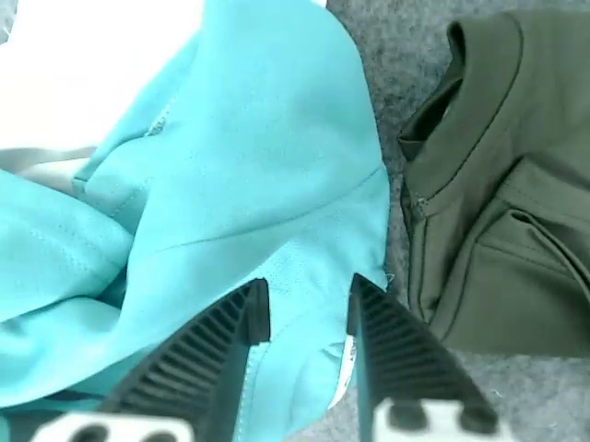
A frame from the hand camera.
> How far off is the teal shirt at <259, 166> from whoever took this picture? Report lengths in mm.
124
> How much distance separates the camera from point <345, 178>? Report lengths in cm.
13.4
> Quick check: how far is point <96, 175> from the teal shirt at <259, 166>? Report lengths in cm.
6.5
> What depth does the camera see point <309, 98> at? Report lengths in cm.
12.7
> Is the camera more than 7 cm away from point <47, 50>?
Yes.
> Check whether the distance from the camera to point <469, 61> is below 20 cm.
Yes.
